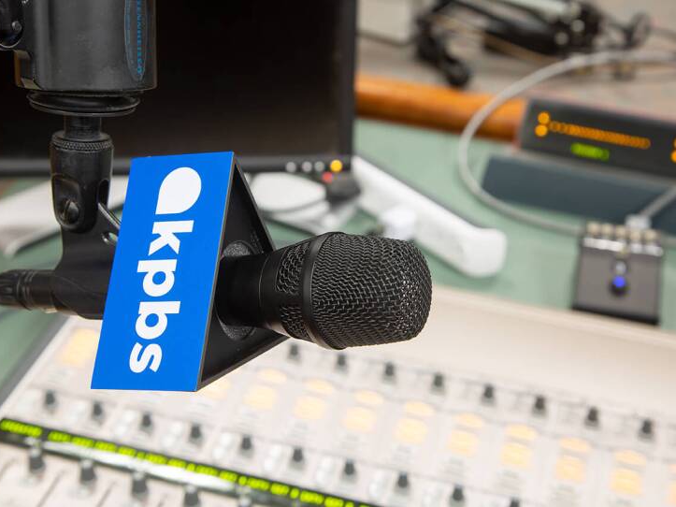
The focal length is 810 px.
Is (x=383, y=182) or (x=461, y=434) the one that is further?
(x=383, y=182)

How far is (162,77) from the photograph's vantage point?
0.86 m

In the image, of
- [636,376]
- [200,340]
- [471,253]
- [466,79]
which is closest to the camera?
[200,340]

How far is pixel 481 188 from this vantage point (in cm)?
105

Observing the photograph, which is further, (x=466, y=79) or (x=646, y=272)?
(x=466, y=79)

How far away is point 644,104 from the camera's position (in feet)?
3.82

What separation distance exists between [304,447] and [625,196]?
21.6 inches

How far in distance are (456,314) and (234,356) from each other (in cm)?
41

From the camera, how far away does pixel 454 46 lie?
1.32m

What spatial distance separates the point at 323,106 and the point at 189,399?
382mm

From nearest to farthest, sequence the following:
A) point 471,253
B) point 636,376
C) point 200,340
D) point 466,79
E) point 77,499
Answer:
1. point 200,340
2. point 77,499
3. point 636,376
4. point 471,253
5. point 466,79

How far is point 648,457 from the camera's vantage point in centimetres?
66

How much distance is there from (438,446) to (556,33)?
0.79 metres

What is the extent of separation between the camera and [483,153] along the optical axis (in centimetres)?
113

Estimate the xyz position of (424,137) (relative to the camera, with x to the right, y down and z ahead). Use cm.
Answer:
(13, -17, 118)

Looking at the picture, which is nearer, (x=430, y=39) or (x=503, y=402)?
(x=503, y=402)

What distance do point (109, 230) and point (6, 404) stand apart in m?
0.32

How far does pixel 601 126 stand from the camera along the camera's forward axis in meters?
0.99

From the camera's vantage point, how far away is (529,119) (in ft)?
3.38

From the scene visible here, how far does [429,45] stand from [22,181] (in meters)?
0.63

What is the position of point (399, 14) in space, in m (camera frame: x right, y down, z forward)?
(0.10, -0.38, 1.29)

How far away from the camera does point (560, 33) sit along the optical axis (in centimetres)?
123

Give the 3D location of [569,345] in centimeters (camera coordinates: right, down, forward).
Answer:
(22, 9, 76)
